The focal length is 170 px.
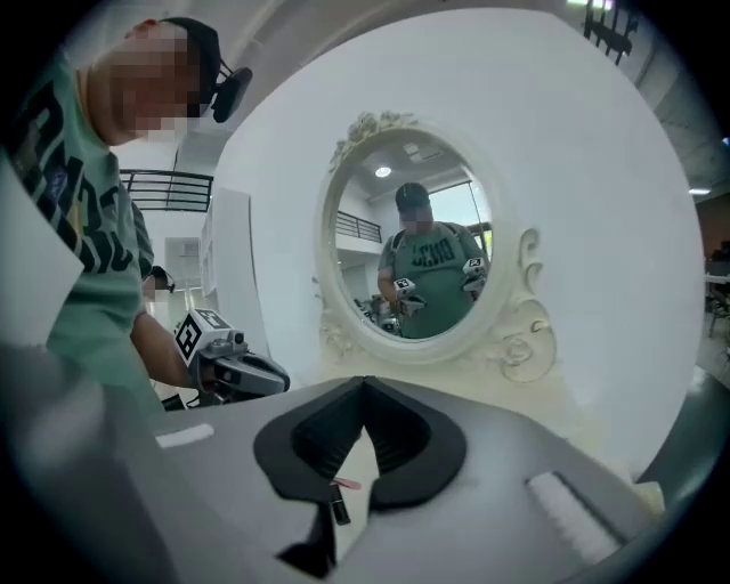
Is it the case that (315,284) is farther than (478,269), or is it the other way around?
(315,284)

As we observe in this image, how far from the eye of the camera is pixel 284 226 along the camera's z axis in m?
0.684

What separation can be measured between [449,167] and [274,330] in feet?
3.303

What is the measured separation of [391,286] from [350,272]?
0.479 ft

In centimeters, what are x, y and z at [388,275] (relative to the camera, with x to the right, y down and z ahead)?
(6.0, -4.2, 45.3)

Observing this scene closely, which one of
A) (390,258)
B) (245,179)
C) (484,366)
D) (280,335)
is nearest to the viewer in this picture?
(484,366)

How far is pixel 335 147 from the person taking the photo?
452mm

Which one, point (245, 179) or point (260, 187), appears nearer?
point (260, 187)

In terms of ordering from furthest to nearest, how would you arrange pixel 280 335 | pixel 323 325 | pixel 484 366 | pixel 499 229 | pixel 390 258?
1. pixel 280 335
2. pixel 323 325
3. pixel 390 258
4. pixel 484 366
5. pixel 499 229

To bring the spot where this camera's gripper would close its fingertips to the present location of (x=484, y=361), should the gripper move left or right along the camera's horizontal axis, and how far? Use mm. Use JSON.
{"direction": "right", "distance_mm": 253}

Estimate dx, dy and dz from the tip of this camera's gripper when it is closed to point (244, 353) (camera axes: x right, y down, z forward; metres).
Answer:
(-0.184, 0.045, 0.126)

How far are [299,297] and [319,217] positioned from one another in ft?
1.050

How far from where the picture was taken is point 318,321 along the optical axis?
1.964 feet

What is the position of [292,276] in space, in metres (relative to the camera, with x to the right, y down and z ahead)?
(-0.301, -0.060, 0.678)

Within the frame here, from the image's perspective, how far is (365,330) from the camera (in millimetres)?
479

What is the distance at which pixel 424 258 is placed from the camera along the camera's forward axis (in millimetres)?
385

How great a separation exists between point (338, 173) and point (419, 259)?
360 millimetres

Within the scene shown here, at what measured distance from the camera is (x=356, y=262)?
51.2 cm

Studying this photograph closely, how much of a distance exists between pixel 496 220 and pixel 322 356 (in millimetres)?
625

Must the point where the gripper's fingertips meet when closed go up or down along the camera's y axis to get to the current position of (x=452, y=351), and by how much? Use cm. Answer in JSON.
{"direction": "down", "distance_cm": 7.7}

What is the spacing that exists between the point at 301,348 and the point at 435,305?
588 millimetres

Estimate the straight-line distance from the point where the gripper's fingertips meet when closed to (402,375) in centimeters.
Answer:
37.3

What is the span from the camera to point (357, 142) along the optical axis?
0.399 m

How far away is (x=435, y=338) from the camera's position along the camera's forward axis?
38.0cm

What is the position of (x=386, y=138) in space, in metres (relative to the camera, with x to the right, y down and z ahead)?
(0.055, -0.414, 0.376)

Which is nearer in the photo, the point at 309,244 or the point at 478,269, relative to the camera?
the point at 478,269

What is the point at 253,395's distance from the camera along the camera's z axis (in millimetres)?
179
